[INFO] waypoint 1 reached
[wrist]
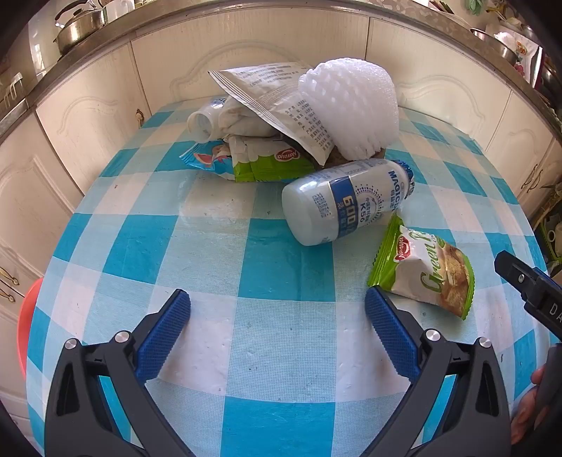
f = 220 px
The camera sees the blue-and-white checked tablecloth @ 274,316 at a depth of 11 centimeters.
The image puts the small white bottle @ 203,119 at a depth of 16 centimeters.
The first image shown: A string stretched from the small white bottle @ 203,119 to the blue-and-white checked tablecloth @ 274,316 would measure 16 centimeters.
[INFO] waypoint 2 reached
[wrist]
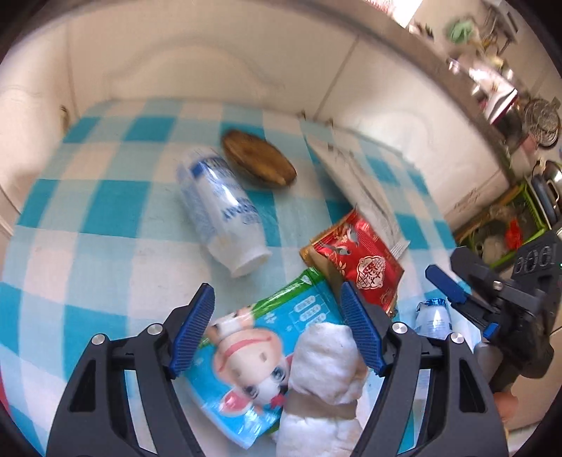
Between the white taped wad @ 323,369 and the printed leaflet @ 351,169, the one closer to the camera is the white taped wad.
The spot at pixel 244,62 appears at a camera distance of 22 centimeters.
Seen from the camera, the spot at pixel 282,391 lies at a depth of 10 centimeters.
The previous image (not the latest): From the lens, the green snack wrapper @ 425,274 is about 10 centimeters away.
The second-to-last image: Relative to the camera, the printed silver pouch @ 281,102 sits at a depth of 13 centimeters.
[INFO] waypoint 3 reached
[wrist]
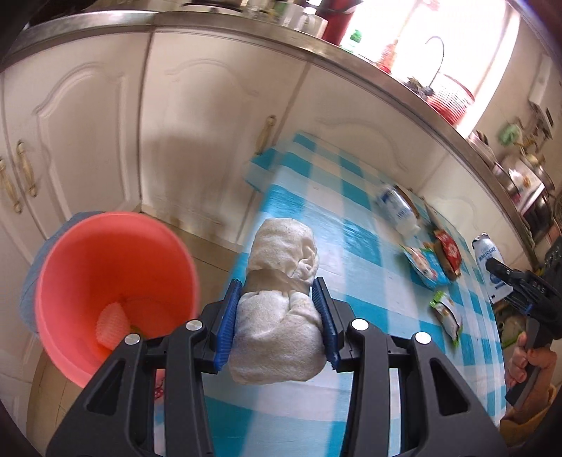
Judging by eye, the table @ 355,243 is 24 centimeters from the camera.
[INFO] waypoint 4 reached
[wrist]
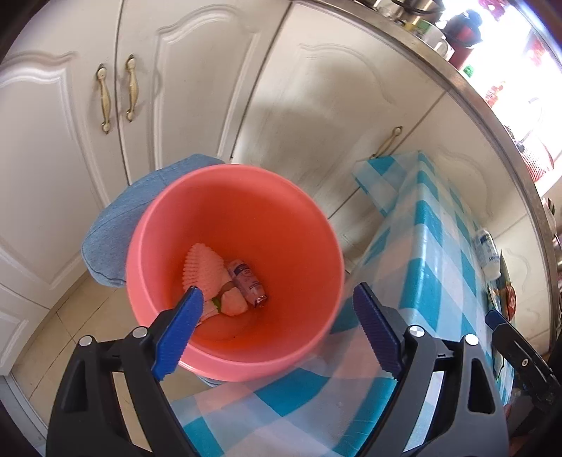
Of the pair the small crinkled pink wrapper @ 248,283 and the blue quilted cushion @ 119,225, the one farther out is the small crinkled pink wrapper.
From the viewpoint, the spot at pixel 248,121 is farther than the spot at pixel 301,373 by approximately 45 centimeters.
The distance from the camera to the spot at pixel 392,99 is 37 centimeters.
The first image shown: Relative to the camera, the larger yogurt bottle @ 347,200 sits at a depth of 11 centimeters.
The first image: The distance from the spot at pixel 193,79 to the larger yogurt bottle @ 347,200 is 35 centimeters.
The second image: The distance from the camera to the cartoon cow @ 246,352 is 10 centimeters.
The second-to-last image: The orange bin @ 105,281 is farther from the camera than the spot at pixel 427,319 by 8 centimeters.
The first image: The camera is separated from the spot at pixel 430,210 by 15 centimeters.
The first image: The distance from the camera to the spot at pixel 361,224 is 12 centimeters.
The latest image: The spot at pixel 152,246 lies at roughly 19 centimeters from the camera.
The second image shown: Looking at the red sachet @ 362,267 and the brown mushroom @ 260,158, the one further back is the brown mushroom.
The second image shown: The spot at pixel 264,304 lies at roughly 12 centimeters from the camera.
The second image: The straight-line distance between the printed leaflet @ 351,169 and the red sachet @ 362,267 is 11 centimeters.
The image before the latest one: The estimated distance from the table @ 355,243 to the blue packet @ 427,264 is 13 centimeters.
